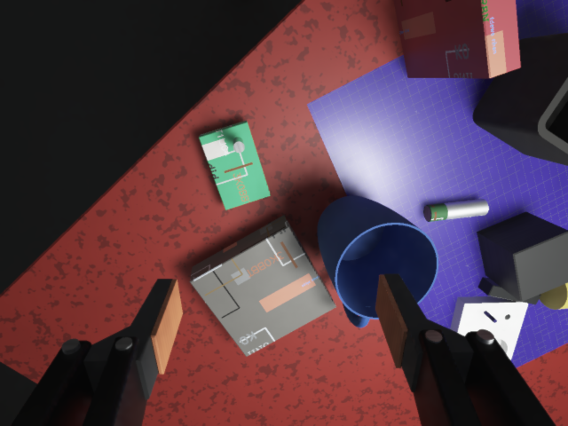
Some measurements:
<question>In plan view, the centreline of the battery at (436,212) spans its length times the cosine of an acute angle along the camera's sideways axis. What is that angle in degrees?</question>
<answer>4 degrees</answer>
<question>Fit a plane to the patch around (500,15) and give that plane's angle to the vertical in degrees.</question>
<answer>90 degrees</answer>
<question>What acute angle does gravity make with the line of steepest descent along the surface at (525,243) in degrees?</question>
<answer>1 degree</answer>
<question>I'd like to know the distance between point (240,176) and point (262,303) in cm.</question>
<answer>13.2 cm</answer>
